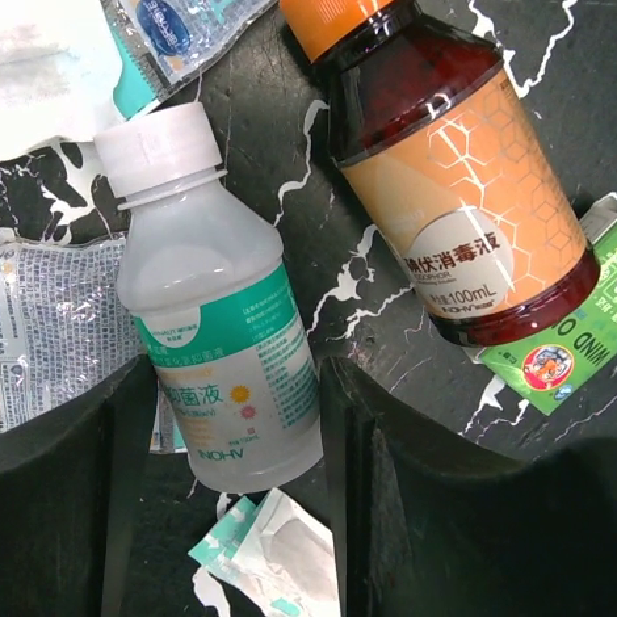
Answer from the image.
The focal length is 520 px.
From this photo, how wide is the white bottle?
4.0 cm
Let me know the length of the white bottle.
10.0 cm
